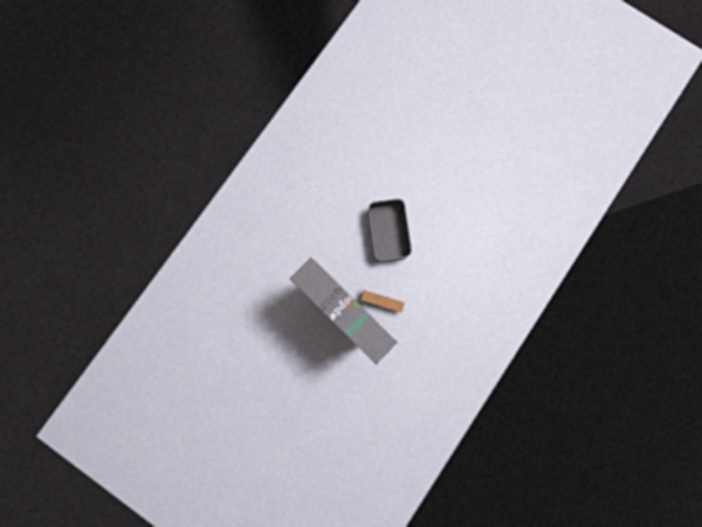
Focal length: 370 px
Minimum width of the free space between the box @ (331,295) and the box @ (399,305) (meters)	0.007
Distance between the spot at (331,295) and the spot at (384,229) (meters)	0.240
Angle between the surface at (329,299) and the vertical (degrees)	90
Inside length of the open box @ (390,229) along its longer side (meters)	0.086
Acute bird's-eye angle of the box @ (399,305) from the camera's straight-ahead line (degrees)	74
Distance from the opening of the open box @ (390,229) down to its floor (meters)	0.035
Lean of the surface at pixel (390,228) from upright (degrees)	90
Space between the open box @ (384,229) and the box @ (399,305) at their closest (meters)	0.047
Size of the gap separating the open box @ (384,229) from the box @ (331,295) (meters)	0.066
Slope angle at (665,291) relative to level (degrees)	90
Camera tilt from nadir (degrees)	6
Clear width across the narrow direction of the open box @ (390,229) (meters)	0.053
